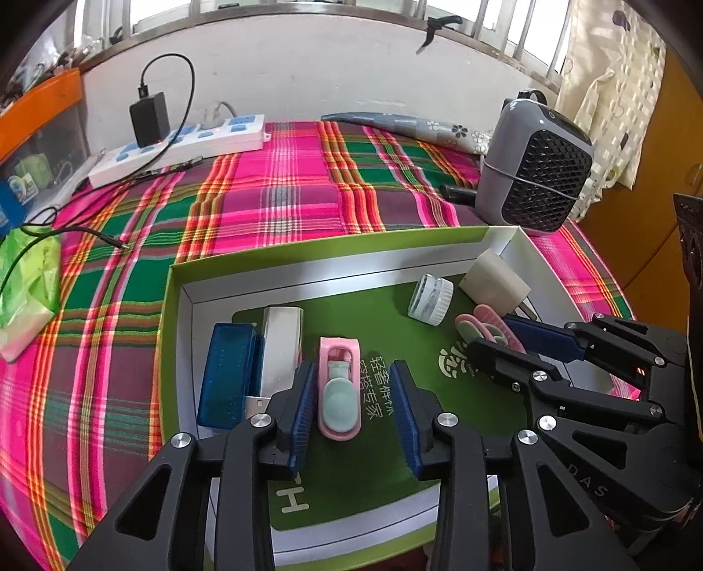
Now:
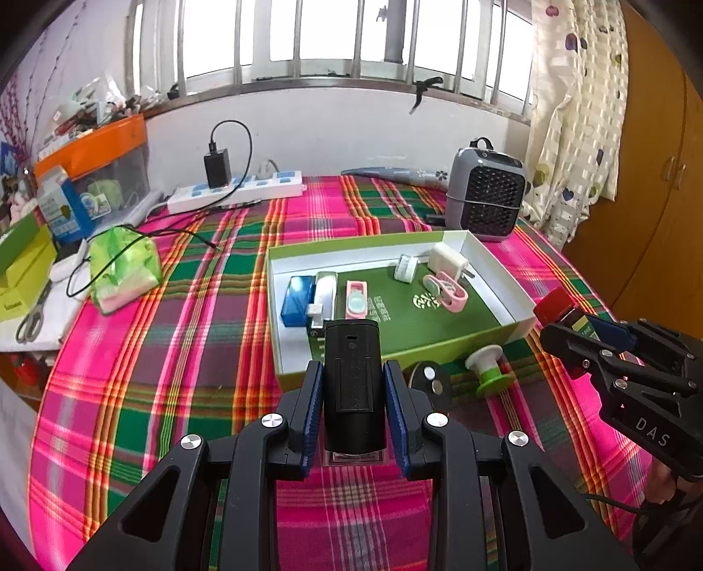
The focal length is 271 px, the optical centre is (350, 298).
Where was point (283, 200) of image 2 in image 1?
[233, 157]
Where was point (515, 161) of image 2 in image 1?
[584, 135]
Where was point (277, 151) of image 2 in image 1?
[239, 94]
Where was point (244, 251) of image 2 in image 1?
[158, 252]
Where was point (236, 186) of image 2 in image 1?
[171, 142]
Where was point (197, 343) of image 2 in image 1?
[95, 437]
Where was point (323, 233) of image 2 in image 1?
[284, 214]
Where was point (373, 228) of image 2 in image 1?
[367, 206]
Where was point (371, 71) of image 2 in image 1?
[370, 0]
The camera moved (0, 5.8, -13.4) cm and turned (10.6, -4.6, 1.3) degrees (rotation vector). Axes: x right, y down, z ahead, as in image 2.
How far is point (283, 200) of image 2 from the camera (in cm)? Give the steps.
In image 1: (233, 157)
Lens distortion: too large to triangulate
Depth ≈ 42.7 cm
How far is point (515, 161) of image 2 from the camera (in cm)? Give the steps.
In image 1: (584, 135)
Lens distortion: too large to triangulate
Depth ≈ 28.3 cm
